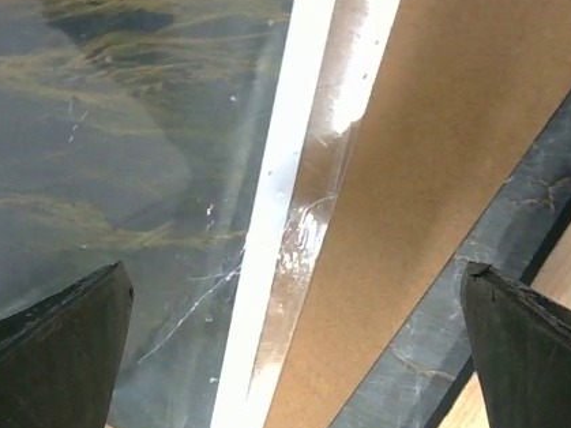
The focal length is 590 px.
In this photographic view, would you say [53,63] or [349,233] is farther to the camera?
[53,63]

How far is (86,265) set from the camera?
0.235 m

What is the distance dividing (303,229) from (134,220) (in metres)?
0.068

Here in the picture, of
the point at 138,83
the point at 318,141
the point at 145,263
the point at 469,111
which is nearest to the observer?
the point at 469,111

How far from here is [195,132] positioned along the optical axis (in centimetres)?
19.5

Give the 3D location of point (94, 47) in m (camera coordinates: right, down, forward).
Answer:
(-0.065, -0.057, 0.201)

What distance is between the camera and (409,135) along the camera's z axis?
164 millimetres

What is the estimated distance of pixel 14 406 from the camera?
3.56 inches

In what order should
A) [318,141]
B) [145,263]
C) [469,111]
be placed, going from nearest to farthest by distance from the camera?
[469,111], [318,141], [145,263]

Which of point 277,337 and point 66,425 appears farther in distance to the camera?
point 277,337

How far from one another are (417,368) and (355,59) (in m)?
0.099

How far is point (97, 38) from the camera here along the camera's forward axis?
0.200 metres

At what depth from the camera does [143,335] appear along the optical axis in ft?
0.765

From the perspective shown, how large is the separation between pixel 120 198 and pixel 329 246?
0.268 ft

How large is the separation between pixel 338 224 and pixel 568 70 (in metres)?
0.077

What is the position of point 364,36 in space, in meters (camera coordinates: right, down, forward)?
(0.022, -0.049, 0.161)

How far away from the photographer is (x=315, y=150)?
17.8 centimetres

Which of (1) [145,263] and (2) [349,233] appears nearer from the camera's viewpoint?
(2) [349,233]

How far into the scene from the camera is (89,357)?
0.121 metres

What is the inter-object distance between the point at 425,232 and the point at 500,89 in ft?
0.149

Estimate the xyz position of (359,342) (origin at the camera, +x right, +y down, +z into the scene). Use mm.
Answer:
(24, 42, 192)

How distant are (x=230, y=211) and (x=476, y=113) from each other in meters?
0.085

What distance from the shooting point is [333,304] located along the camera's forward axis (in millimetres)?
192
